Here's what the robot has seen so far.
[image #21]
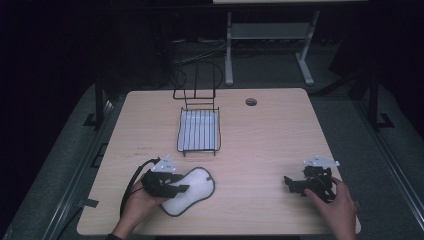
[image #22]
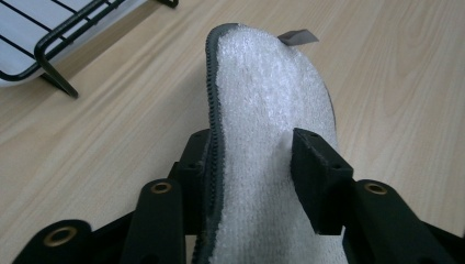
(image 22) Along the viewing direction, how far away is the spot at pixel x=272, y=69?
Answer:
about 5.1in
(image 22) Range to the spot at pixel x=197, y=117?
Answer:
about 6.2in
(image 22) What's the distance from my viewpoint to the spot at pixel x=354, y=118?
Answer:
about 6.6in
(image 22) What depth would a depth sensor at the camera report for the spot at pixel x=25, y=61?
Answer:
about 4.9in
